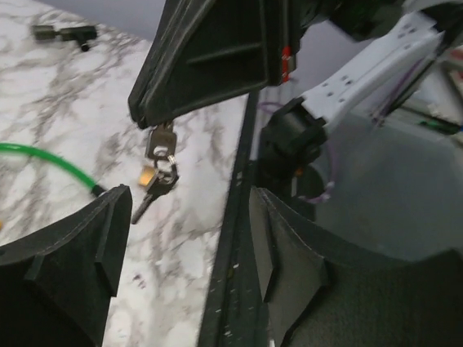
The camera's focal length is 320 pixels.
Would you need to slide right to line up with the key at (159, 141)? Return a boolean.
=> False
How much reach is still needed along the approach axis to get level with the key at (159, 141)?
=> 2.7 centimeters.
